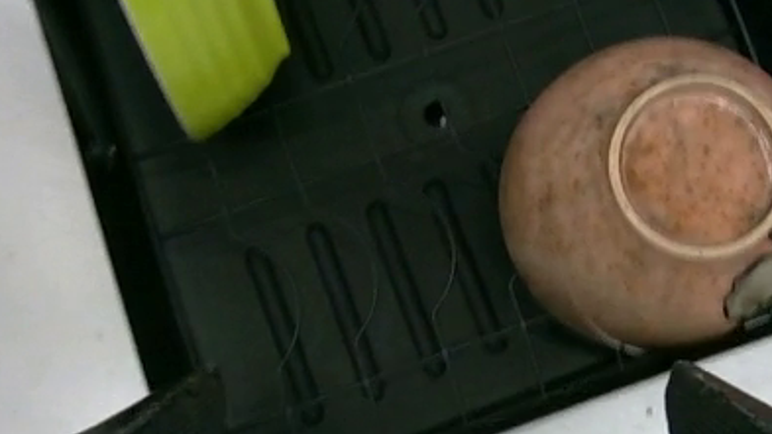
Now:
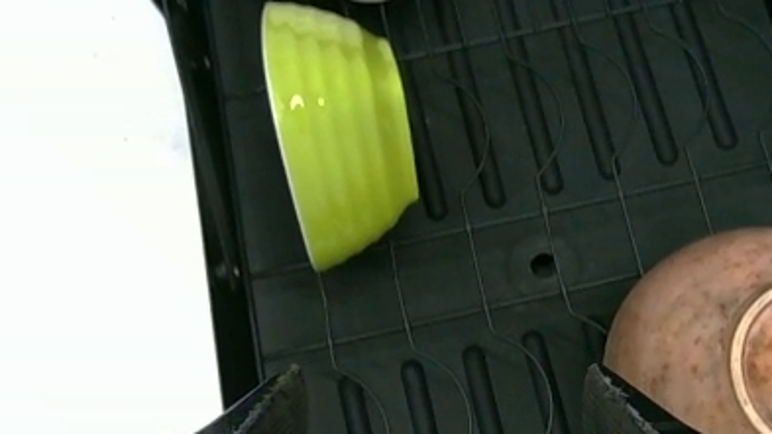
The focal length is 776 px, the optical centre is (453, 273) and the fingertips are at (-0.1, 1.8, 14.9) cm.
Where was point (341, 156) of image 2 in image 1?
[195, 14]
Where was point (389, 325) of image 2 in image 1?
[284, 189]
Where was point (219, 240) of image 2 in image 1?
[86, 119]
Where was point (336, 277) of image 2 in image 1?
[225, 151]
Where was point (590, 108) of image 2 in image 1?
out of view
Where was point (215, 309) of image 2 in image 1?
[94, 190]
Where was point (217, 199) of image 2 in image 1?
[77, 75]
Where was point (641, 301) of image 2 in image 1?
[525, 127]
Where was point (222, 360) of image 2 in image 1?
[111, 241]
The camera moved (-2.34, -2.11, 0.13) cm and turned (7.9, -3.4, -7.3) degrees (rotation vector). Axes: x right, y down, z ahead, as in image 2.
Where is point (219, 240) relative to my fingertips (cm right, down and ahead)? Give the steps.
Same point in image 1: (86, 119)
Lens distortion: small
With the camera's turn undone = (86, 119) rotated by (-7.9, 3.4, 7.3) degrees = (162, 190)
Parallax in x = 162 - 219 = -57 px
Pixels from centre = 162 - 453 = -291 px
Depth = (focal length × move right - pixels from centre × move ahead) / parallax = (776 × (-2.34) - (-291) × 0.13) / (-57) = (-1815.84 - (-37.83)) / (-57) = -1778.01 / (-57) = 31.2 cm
Right of the camera = (x - centre x) × depth / focal length = (219 - 453) × 31.2 / 776 = -9.4 cm
Down from the camera = (y - centre y) × depth / focal length = (240 - 273) × 31.2 / 776 = -1.3 cm
Offset = (right, down, depth) - fingertips = (-9.4, -1.3, 31.2) - (-0.1, 1.8, 14.9) = (-9.3, -3.1, 16.3) cm
Would the fingertips close on that exact spot? no
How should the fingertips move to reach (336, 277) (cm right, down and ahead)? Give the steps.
Same point in image 1: (225, 151)
Lens distortion: small
With the camera's turn undone = (225, 151) rotated by (-7.9, 3.4, 7.3) degrees = (287, 236)
Parallax in x = 287 - 336 = -49 px
Pixels from centre = 287 - 453 = -166 px
Depth = (focal length × move right - pixels from centre × move ahead) / parallax = (776 × (-2.34) - (-166) × 0.13) / (-49) = (-1815.84 - (-21.58)) / (-49) = -1794.26 / (-49) = 36.6 cm
Right of the camera = (x - centre x) × depth / focal length = (336 - 453) × 36.6 / 776 = -5.5 cm
Down from the camera = (y - centre y) × depth / focal length = (277 - 273) × 36.6 / 776 = 0.2 cm
Offset = (right, down, depth) - fingertips = (-5.5, 0.2, 36.6) - (-0.1, 1.8, 14.9) = (-5.4, -1.6, 21.7) cm
Would the fingertips close on that exact spot? no
